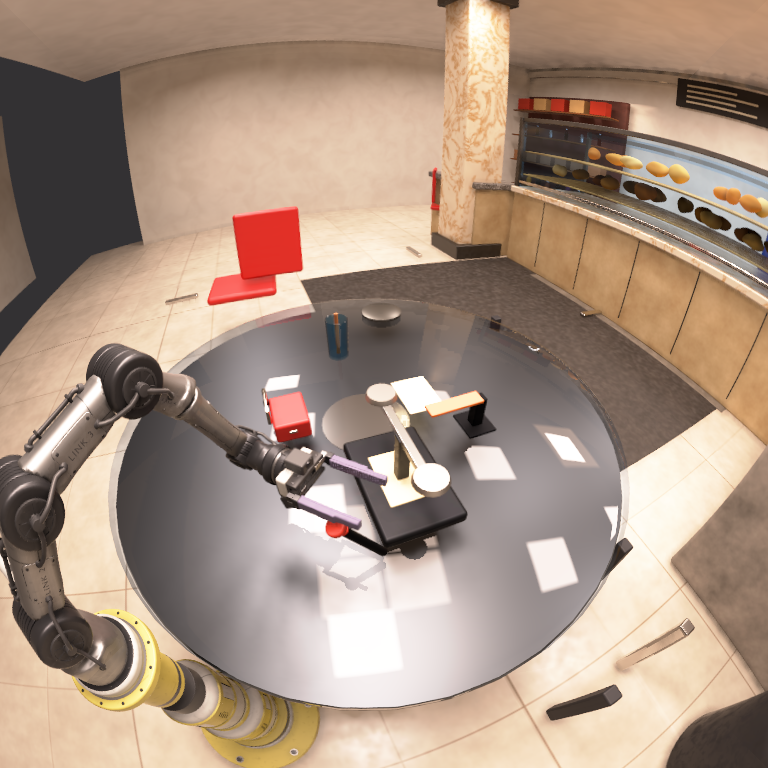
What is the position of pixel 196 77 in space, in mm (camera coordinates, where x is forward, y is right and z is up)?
(4265, -3054, 4991)

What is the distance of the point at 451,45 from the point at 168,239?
544.8 cm

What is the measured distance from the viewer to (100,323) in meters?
3.167

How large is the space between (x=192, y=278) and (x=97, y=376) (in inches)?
168.93

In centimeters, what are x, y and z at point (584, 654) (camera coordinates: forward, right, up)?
(103.7, 75.0, -101.2)

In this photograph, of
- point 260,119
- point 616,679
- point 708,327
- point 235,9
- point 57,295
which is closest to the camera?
point 616,679

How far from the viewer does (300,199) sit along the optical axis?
6253mm

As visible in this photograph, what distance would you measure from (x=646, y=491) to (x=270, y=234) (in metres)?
2.720

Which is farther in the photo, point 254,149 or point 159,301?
point 254,149

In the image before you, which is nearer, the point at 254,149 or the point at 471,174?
the point at 471,174

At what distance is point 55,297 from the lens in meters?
3.970

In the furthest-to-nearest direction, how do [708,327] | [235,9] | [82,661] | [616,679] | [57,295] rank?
[57,295], [235,9], [708,327], [616,679], [82,661]

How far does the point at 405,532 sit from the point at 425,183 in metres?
7.556

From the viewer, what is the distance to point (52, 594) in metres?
0.267

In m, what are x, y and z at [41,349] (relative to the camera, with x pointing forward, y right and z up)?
(2.807, -3.530, 0.356)

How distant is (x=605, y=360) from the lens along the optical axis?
2.599m

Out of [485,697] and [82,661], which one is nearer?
[82,661]

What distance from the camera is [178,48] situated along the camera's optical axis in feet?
11.759

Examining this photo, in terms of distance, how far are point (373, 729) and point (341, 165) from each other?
7.344 m

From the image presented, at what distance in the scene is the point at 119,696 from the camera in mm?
320

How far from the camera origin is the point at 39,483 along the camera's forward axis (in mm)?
252

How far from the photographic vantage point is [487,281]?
12.290 ft

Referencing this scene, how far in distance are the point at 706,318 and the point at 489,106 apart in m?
3.064
